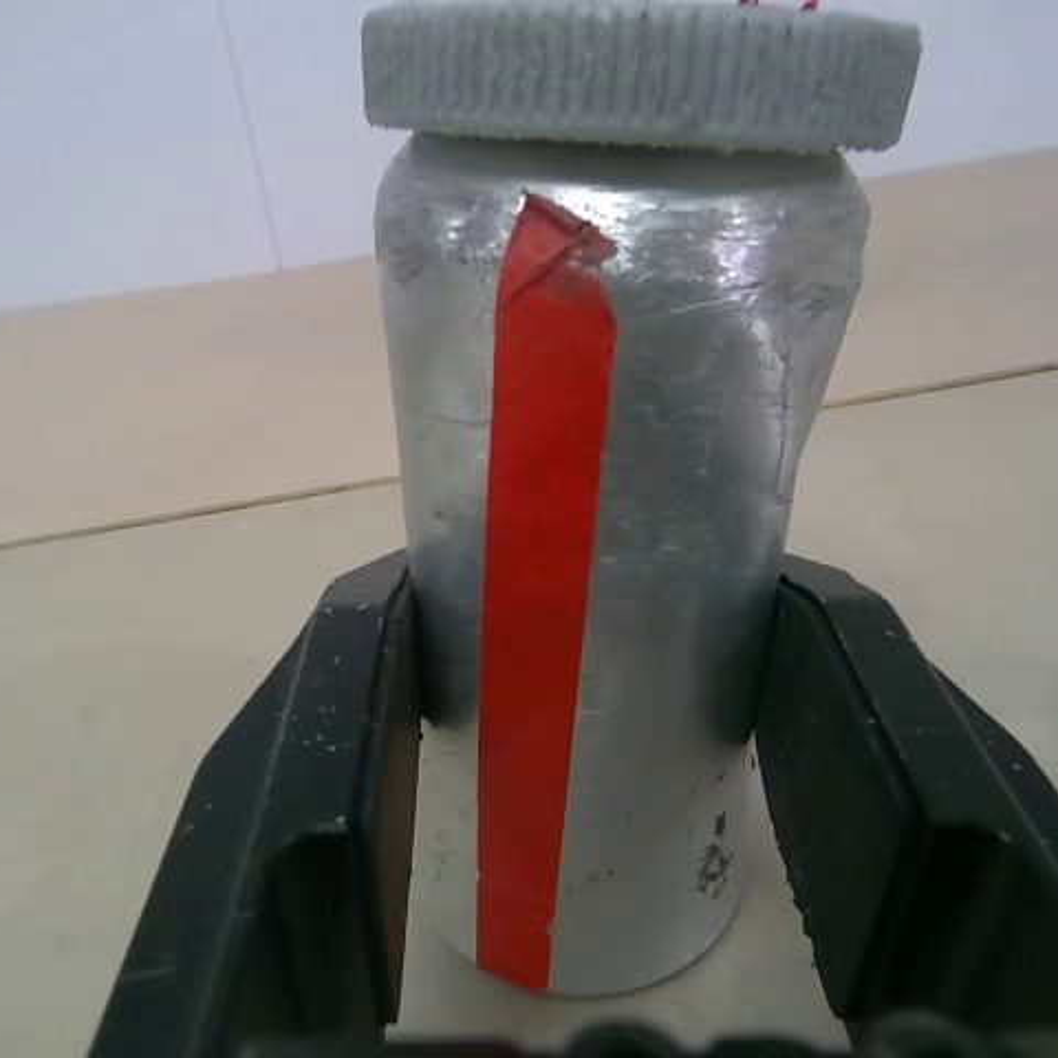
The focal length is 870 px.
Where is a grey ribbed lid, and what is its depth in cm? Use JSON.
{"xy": [657, 76], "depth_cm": 6.0}
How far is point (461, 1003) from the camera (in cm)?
10.3
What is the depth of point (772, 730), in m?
0.085
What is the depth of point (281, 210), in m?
0.581
